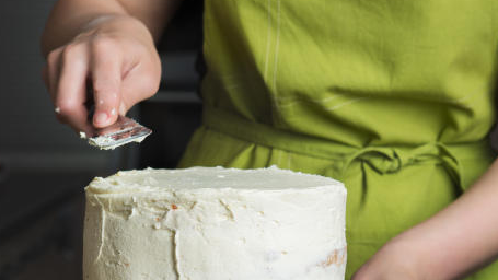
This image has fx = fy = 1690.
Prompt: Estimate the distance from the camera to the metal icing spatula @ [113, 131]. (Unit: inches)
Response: 44.7

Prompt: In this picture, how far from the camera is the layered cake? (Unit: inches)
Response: 42.0

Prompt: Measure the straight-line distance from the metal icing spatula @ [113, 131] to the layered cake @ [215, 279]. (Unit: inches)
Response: 5.6

